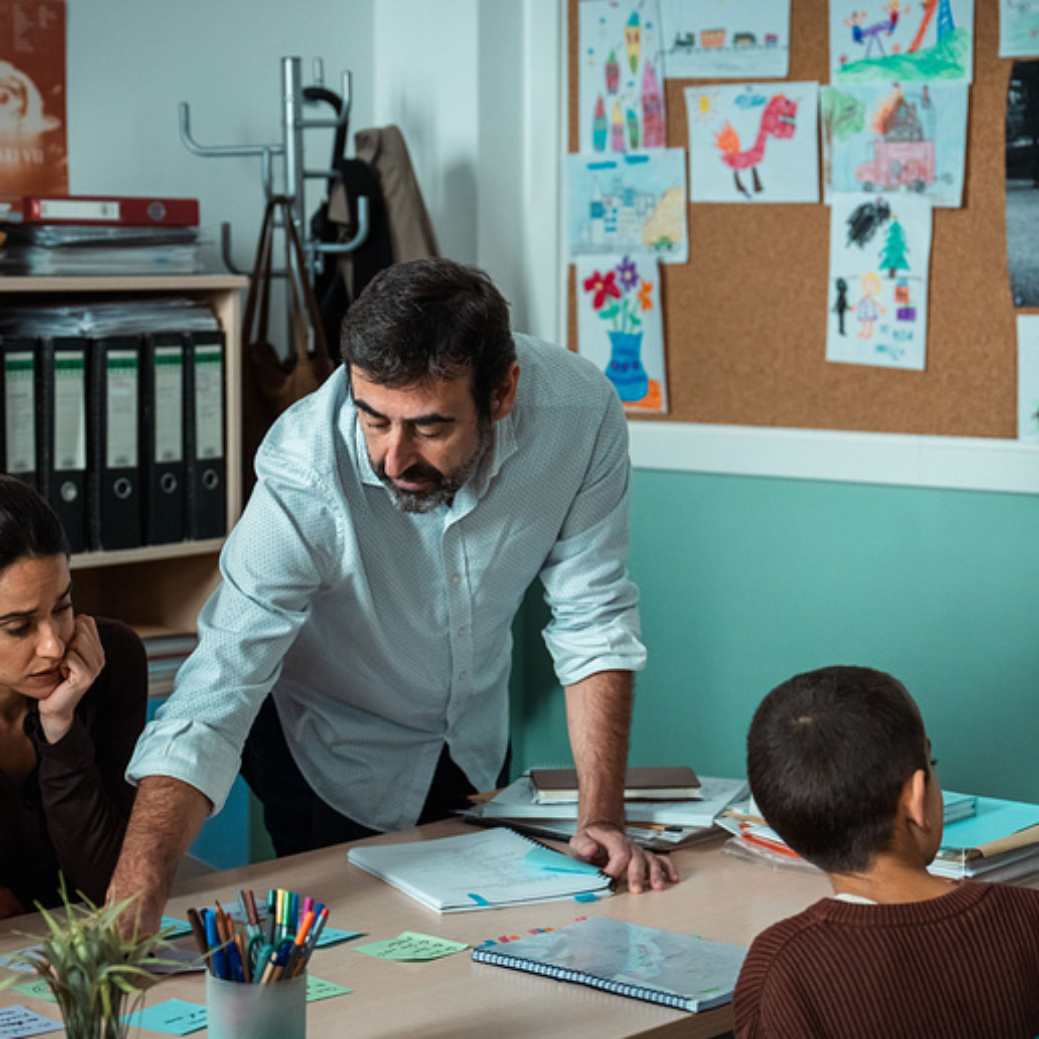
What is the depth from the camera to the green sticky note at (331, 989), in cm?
166.8
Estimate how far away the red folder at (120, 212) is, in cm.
307.0
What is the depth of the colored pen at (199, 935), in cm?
145.2
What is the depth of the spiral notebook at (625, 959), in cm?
172.7
